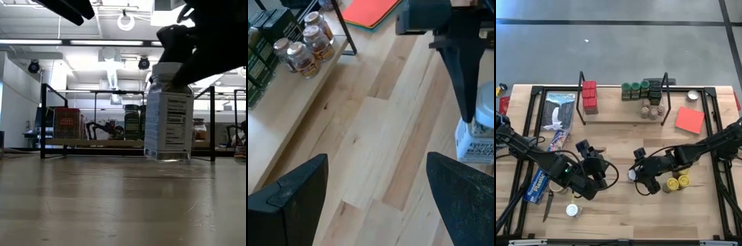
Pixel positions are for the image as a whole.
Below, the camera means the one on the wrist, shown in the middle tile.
How far past the fingertips, in the pointing direction, is the white-lidded spice jar at pixel (x=491, y=130)? Give it in cm. Round it. Answer: 9 cm
Left of the end effector or right of it, where's the white-lidded spice jar at pixel (x=491, y=130)? Answer: Right
